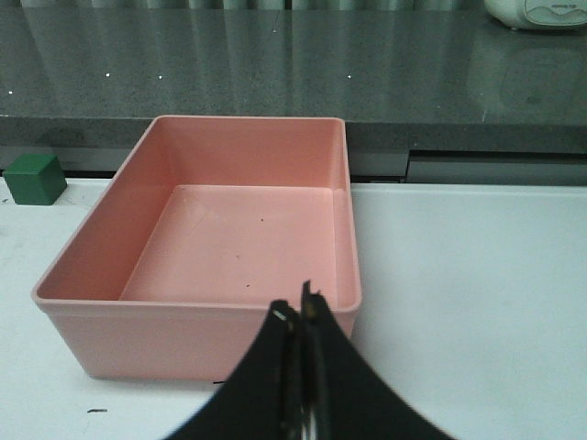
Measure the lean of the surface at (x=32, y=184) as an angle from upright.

Approx. 0 deg

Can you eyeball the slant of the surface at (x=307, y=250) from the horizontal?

Approx. 1 deg

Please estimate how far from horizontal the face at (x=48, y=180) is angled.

Approx. 88 deg

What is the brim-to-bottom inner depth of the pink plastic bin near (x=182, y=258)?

Approx. 0.098 m

